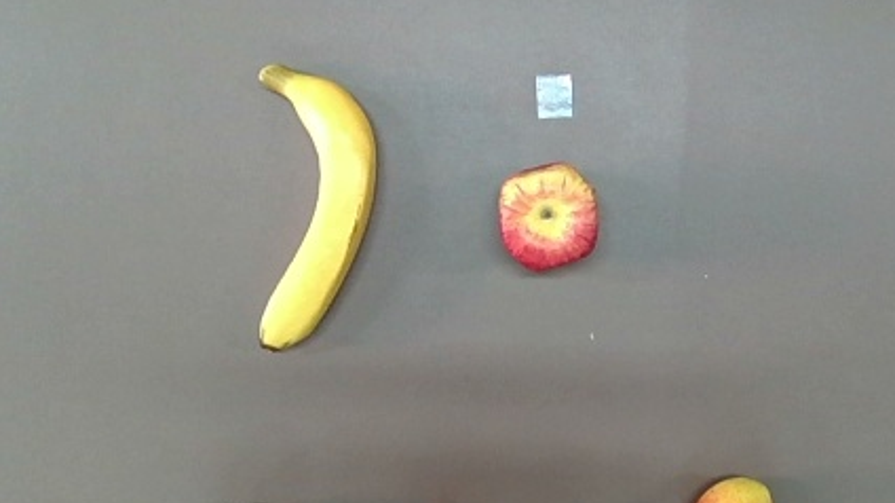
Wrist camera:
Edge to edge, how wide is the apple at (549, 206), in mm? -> It measures about 60 millimeters.
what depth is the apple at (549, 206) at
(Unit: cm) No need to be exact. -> 51 centimeters from the camera.
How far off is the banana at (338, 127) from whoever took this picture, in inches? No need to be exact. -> Approximately 21 inches.
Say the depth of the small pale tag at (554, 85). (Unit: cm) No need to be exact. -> Somewhere near 56 centimeters.
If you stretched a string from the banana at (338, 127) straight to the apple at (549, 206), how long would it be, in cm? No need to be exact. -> 15 centimeters or so.
